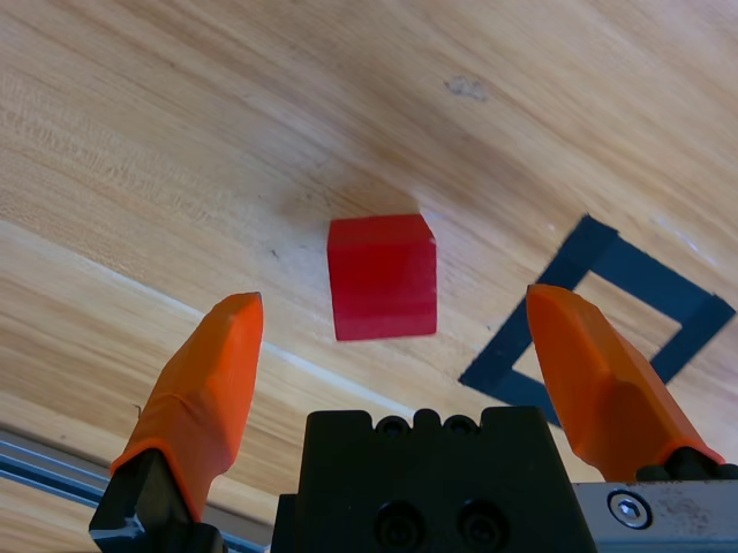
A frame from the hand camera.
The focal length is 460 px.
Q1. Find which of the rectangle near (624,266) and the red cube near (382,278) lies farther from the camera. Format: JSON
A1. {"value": "rectangle"}

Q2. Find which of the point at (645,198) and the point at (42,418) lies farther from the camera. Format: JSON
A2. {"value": "point at (42,418)"}

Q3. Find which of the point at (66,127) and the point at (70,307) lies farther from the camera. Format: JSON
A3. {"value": "point at (70,307)"}

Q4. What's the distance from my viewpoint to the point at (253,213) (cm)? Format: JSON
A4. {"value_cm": 19.9}

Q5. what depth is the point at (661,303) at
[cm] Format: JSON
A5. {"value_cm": 22.3}

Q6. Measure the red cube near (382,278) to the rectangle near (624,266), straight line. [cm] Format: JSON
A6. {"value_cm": 12.6}

